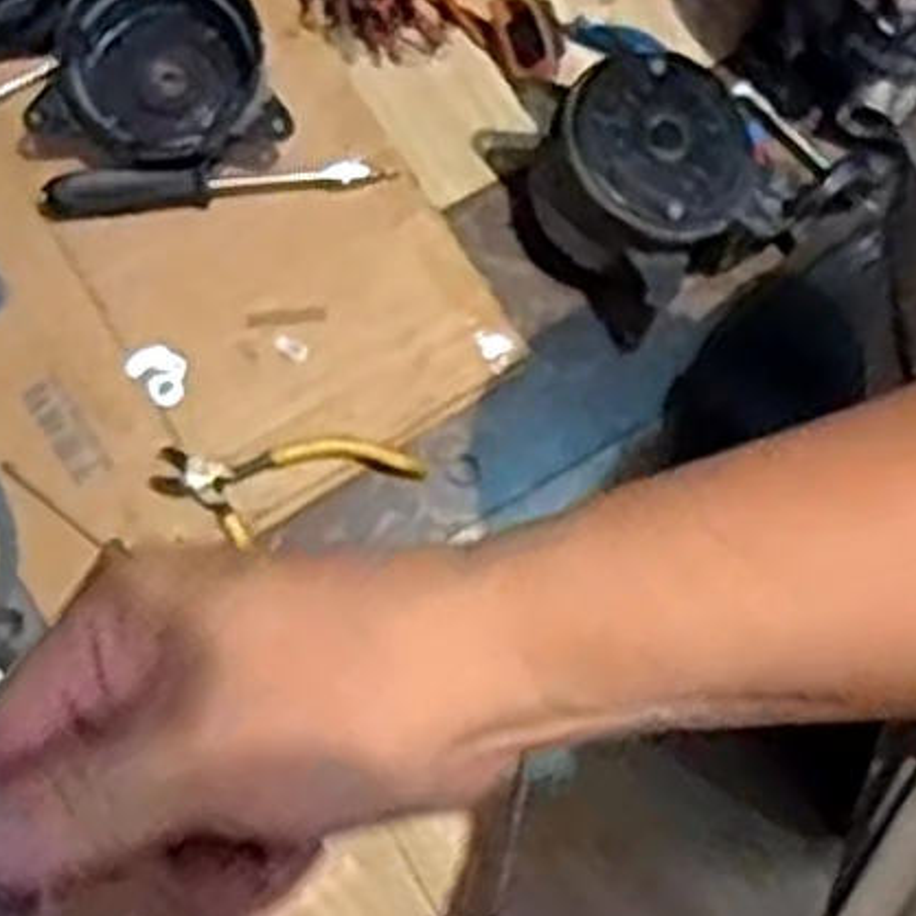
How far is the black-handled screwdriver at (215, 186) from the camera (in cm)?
77.4
